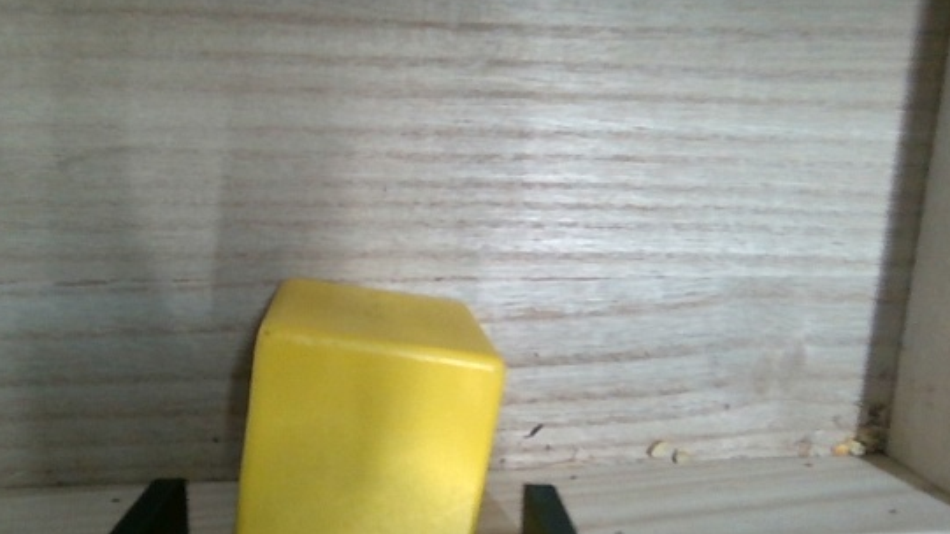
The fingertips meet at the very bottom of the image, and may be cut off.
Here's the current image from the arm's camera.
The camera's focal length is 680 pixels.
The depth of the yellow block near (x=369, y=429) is 13.3 cm.
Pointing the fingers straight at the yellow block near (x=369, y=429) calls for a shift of 0.4 cm to the right and 3.1 cm up.
